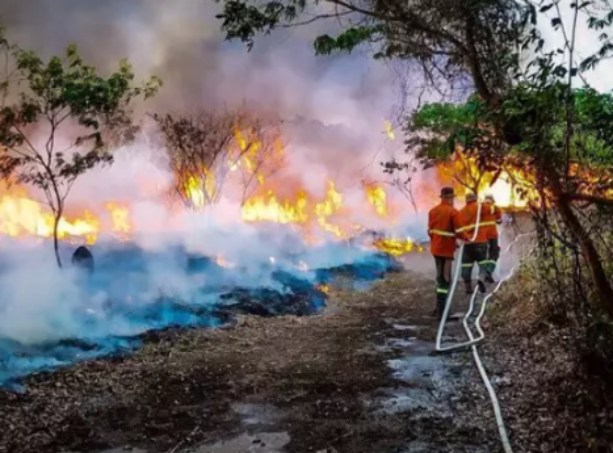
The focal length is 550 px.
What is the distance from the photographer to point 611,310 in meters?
3.27

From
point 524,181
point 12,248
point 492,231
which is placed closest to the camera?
point 524,181

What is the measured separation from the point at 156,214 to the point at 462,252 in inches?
902

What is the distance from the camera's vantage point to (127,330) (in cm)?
855

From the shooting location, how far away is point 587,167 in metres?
3.50

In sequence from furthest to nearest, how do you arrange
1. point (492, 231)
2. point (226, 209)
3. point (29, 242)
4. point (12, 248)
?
point (226, 209)
point (29, 242)
point (12, 248)
point (492, 231)

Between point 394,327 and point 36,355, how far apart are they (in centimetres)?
526

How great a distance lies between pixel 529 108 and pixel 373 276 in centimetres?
1489

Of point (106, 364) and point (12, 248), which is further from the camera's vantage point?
point (12, 248)

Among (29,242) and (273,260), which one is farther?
(29,242)

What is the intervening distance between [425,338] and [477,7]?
488 cm

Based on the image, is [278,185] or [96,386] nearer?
[96,386]

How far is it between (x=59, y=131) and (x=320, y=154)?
2185cm

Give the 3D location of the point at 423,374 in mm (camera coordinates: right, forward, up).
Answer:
(1320, 6203, -1674)

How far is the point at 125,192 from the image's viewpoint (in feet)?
101

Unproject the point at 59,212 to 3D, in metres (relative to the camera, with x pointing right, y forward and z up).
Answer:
(-5.94, 13.30, 0.35)

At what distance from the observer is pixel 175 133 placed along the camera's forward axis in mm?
25454

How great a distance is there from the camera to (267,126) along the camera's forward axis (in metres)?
29.0

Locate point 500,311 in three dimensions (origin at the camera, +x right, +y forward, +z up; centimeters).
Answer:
(303, 854, -133)

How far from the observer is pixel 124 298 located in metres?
10.1

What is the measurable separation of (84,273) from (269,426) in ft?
28.5

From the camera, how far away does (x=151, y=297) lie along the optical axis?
33.5 feet

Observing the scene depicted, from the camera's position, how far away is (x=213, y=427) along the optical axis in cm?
492
